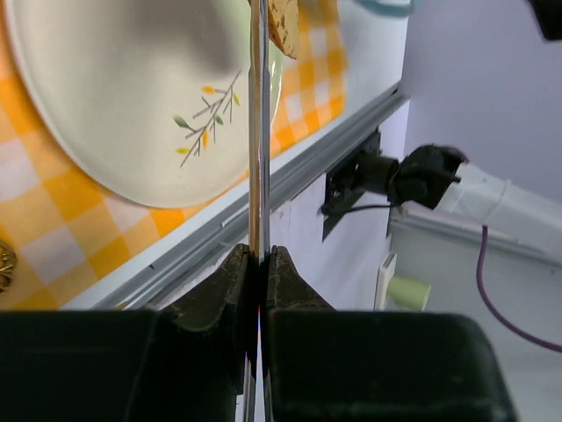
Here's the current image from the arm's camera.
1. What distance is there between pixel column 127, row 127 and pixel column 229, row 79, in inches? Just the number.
3.7
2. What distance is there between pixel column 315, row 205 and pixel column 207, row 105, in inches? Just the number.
10.3
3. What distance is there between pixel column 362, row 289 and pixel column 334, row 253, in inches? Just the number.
11.2
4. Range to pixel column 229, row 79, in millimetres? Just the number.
265
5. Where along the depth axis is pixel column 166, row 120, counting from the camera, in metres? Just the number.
0.227
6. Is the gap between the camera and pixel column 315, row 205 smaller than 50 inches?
Yes.
